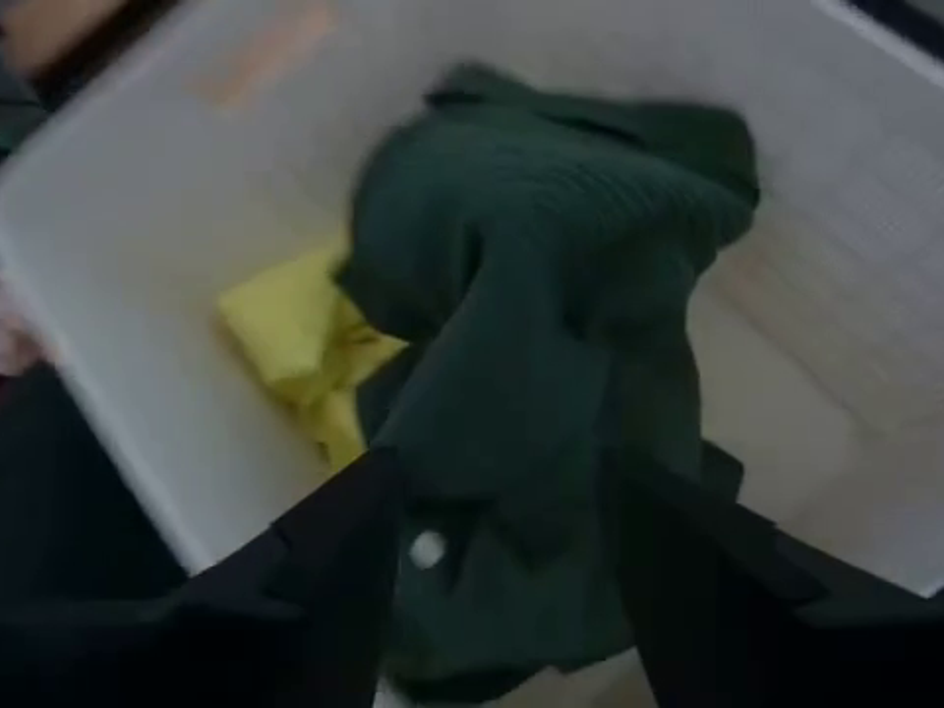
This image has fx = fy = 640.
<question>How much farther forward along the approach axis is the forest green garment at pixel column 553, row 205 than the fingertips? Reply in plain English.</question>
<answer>5.8 inches forward.</answer>
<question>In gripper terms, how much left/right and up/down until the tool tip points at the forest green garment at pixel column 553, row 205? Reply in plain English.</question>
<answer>The offset is 1.3 inches right and 1.0 inches up.</answer>
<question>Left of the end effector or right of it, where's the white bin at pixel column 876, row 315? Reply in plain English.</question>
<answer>right</answer>
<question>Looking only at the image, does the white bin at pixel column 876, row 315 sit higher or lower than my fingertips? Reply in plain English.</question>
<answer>In the image, the white bin at pixel column 876, row 315 appears higher than the fingertips.</answer>
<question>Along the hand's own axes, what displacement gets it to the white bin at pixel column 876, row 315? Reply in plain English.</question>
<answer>Using the gripper's own axes, the move from the fingertips to the white bin at pixel column 876, row 315 is 8.2 inches right, 1.4 inches down and 8.1 inches forward.</answer>
